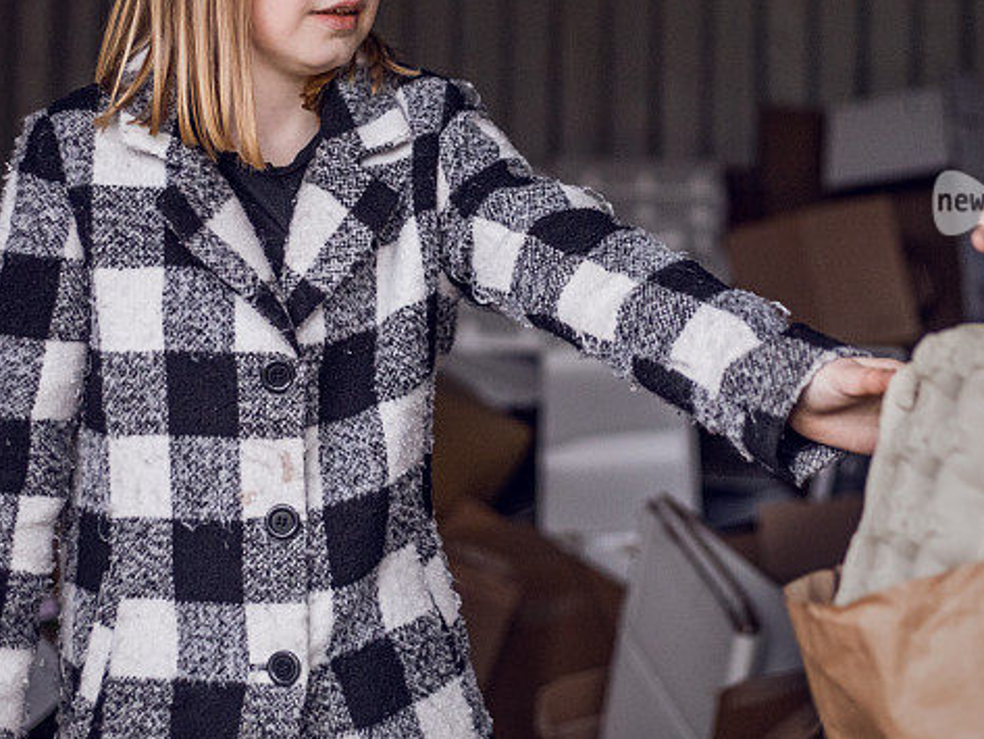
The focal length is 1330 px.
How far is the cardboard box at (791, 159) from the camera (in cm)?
426.6
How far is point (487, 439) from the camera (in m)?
3.606
